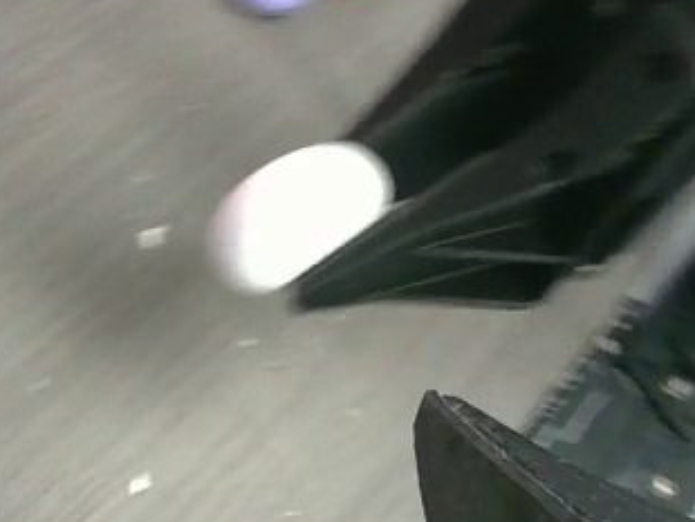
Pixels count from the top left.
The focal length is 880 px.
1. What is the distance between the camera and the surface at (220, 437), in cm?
37.3 cm.
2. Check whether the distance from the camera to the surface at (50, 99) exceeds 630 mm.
No.
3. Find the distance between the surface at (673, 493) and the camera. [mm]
495 mm.
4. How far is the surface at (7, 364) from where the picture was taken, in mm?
334 mm.
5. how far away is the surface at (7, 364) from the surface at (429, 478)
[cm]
24.2 cm.
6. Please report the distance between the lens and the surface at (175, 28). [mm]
415 mm.
